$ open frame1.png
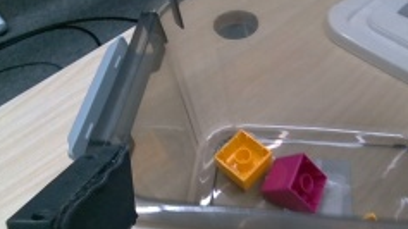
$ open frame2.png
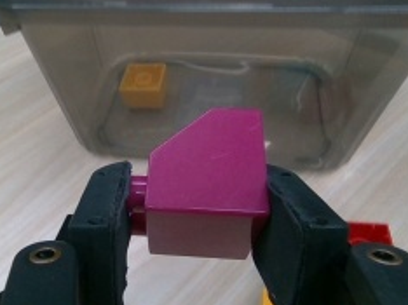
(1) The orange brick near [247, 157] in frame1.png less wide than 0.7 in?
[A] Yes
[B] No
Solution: [B]
